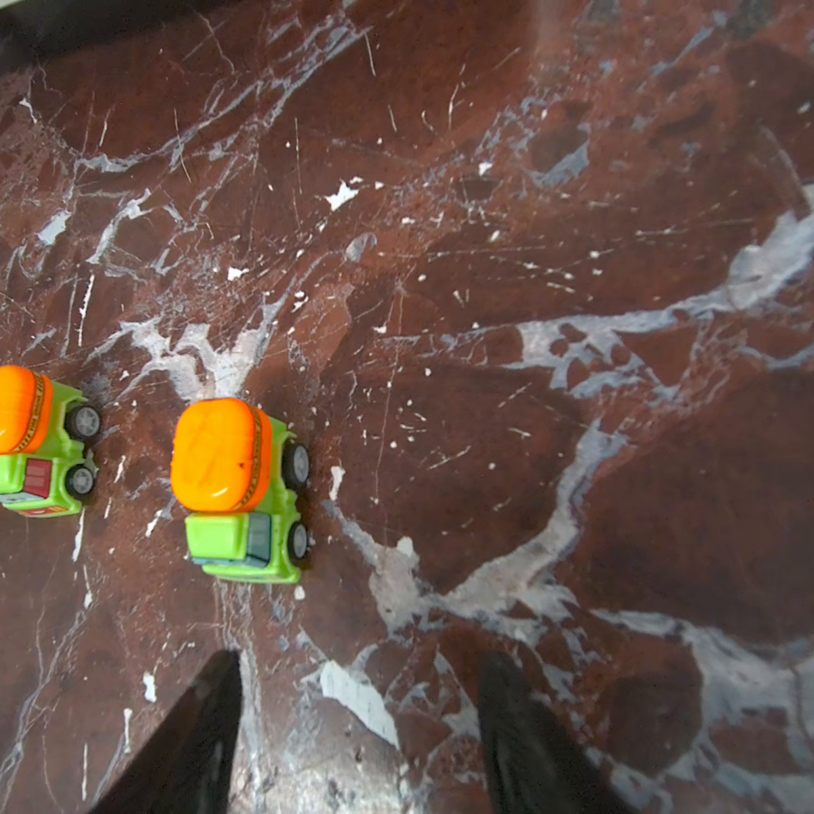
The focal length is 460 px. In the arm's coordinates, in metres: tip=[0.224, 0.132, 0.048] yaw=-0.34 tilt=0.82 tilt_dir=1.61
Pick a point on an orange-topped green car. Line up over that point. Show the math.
Orange-topped green car: at (32, 422)
Spot straight below the gripper: (400, 639)
Error right in the image ≈ -0.124 m
Error up in the image ≈ 0.064 m
Image right, in the arm's axes = (cos(yaw), sin(yaw)) = (cos(-0.34), sin(-0.34)) = (0.943, -0.333)
Image up, in the arm's axes = (-sin(yaw), cos(yaw)) = (0.333, 0.943)
Move = error right × image right + error up × image up = -0.124 × (0.943, -0.333) + 0.064 × (0.333, 0.943) = (-0.096, 0.102) m
Goal = tip + move = (0.224, 0.132) + (-0.096, 0.102) = (0.128, 0.234) m
Distance to move = √((-0.096)² + 0.102²) = 0.140 m
Already lined up (within 0.02 m)? 0.140 ≥ 0.02, so no
